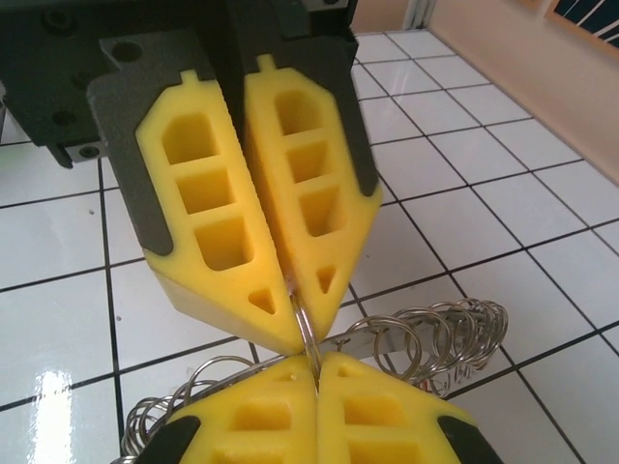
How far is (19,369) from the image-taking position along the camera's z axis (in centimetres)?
27.3

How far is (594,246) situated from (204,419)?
482mm

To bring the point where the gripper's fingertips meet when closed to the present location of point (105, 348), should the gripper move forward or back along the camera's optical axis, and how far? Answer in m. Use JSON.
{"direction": "forward", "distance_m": 0.197}

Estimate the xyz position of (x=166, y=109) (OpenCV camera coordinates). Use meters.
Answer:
(-0.030, -0.027, 0.081)

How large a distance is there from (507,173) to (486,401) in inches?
11.86

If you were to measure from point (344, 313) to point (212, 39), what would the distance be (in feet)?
0.877

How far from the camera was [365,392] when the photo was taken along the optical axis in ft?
0.233

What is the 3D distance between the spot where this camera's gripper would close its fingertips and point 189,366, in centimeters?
22.5

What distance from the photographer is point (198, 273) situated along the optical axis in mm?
79

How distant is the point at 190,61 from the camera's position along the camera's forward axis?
0.085 meters

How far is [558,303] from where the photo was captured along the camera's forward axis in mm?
362

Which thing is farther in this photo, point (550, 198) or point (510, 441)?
point (550, 198)

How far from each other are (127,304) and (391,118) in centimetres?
40.8

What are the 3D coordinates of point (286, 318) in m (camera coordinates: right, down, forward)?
(-0.005, 0.018, 0.083)

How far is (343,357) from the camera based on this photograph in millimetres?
88

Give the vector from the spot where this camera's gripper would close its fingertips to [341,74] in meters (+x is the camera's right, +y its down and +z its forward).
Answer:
(0.006, -0.074, 0.001)

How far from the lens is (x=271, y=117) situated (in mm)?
87

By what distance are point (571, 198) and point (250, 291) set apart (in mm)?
508

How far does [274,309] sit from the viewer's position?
0.277ft

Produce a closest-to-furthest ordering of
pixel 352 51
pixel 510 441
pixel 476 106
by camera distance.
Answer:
1. pixel 352 51
2. pixel 510 441
3. pixel 476 106

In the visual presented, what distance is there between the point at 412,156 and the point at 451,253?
15.3 centimetres

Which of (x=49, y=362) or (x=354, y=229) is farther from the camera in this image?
(x=49, y=362)

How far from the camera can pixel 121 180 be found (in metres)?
0.077

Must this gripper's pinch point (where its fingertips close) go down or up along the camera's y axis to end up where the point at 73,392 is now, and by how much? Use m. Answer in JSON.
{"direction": "down", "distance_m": 0.077}

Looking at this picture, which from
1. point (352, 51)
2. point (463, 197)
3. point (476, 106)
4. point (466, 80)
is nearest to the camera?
point (352, 51)

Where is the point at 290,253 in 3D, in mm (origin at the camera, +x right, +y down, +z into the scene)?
(-4, 4, 87)
